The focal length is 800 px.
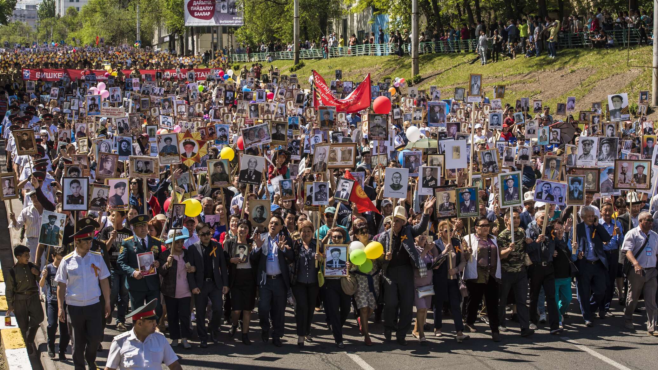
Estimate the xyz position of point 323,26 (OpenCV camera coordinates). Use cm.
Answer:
(-44, -1244, 6259)

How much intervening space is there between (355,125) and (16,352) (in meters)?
12.5

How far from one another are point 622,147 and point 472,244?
8073 millimetres

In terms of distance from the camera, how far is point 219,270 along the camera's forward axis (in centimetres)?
908

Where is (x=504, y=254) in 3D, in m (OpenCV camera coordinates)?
(2.05, 0.81, 9.38)

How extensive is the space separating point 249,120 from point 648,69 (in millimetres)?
17381

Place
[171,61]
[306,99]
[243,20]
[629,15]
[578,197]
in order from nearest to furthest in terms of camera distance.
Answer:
[578,197] → [306,99] → [629,15] → [171,61] → [243,20]

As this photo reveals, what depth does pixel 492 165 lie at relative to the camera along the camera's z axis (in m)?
12.3

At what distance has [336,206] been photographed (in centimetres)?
1091

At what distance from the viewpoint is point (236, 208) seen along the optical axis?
11398 mm

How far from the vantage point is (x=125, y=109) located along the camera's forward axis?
74.5ft

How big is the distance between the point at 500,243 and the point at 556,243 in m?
0.80

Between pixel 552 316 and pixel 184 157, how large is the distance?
6.71 m

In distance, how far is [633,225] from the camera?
10.9m

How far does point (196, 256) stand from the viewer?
29.2 ft

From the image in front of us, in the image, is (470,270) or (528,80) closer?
(470,270)

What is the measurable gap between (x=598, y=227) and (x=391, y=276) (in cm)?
292

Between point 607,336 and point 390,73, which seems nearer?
point 607,336

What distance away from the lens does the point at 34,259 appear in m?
10.7

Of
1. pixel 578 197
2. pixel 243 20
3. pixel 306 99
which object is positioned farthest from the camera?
pixel 243 20

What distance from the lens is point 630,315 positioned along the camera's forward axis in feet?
32.1

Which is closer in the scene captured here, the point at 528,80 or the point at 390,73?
the point at 528,80

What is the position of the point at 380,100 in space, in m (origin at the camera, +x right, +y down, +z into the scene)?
(1.20, -1.97, 18.75)
